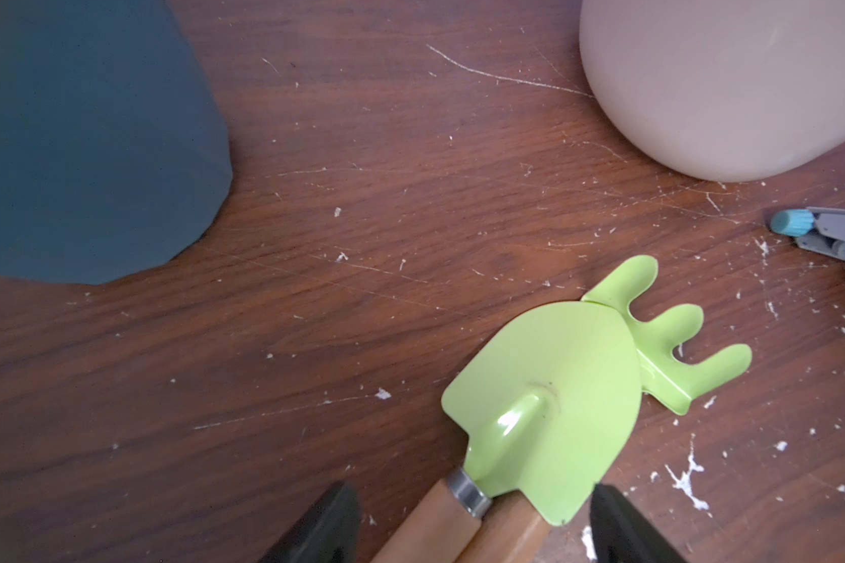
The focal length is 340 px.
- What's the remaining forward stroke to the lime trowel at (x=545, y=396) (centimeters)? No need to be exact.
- The lime trowel at (x=545, y=396) is 5cm ahead.
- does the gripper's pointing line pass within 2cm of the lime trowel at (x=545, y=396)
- no
